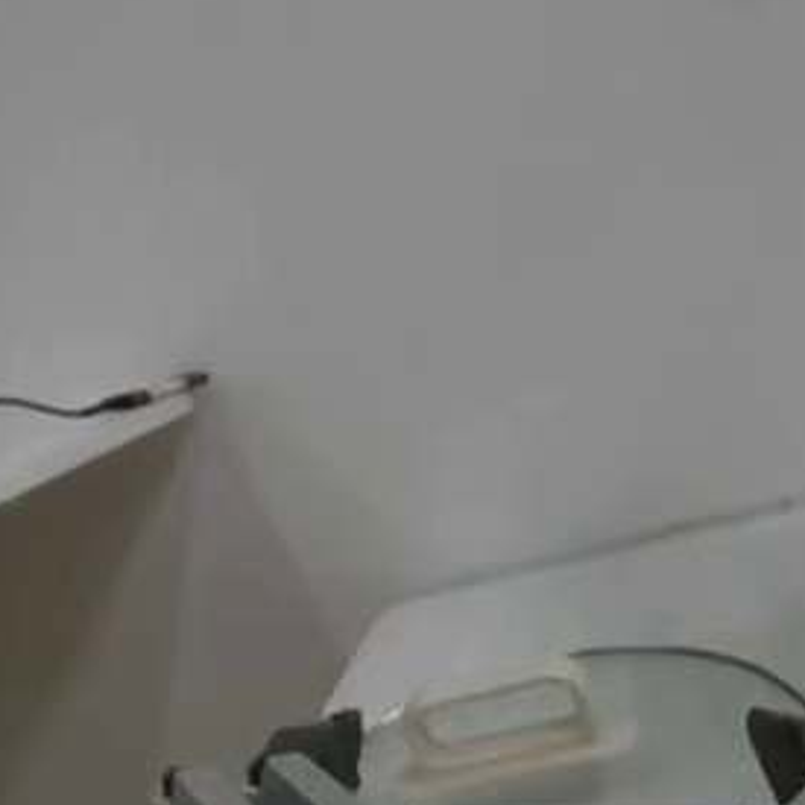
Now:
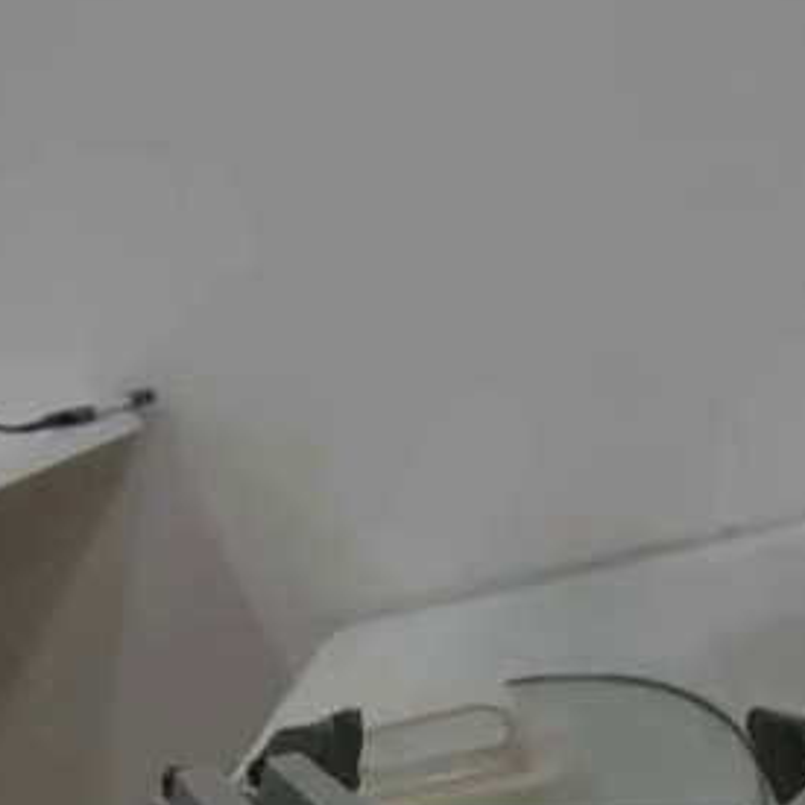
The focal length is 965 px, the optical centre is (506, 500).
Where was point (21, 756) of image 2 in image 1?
[85, 733]
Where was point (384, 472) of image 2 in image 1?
[435, 450]
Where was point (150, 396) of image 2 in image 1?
[203, 379]
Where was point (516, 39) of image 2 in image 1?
[562, 11]
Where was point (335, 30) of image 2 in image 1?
[380, 8]
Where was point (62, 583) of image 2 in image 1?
[121, 564]
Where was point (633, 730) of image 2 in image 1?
[695, 702]
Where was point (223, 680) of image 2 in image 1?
[279, 657]
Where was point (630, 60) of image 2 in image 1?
[678, 29]
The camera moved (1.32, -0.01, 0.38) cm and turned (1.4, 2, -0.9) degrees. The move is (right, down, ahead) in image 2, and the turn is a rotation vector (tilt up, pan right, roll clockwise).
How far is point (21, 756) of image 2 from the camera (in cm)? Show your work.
In image 1: (85, 733)
Lens distortion: small
Corrected for the turn = (85, 733) rotated by (-1.4, -2, 0.9) degrees = (38, 755)
Parallax in x = 38 - 21 = 17 px
Pixels from centre = 38 - 506 = -468 px
Depth = (focal length × move right - pixels from centre × move ahead) / parallax = (965 × 1.32 - (-468) × 0.38) / 17 = (1273.8 - (-177.84)) / 17 = 1451.64 / 17 = 85.4 cm
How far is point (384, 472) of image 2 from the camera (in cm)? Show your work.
In image 1: (435, 450)
Lens distortion: small
Corrected for the turn = (435, 450) rotated by (-1.4, -2, 0.9) degrees = (402, 472)
Parallax in x = 402 - 384 = 18 px
Pixels from centre = 402 - 506 = -104 px
Depth = (focal length × move right - pixels from centre × move ahead) / parallax = (965 × 1.32 - (-104) × 0.38) / 18 = (1273.8 - (-39.52)) / 18 = 1313.32 / 18 = 73.0 cm
